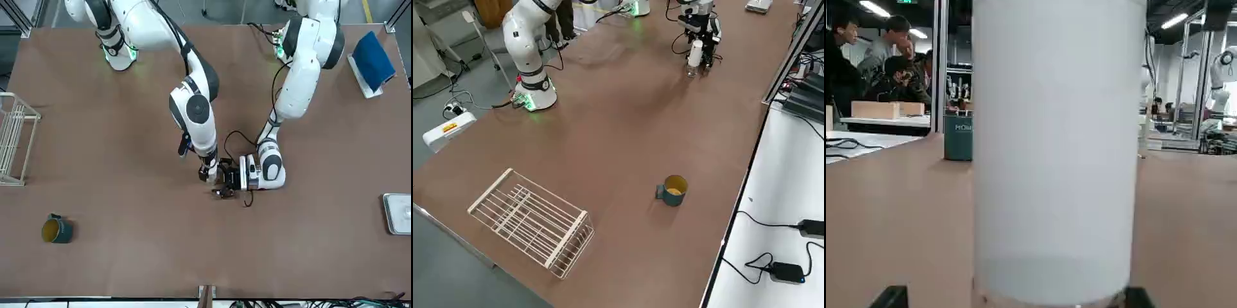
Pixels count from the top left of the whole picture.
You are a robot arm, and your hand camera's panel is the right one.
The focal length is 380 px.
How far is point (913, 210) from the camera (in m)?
0.461
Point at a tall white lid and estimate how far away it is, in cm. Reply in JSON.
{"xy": [1056, 105], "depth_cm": 11.3}
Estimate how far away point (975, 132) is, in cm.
12.9
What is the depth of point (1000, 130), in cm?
11.9
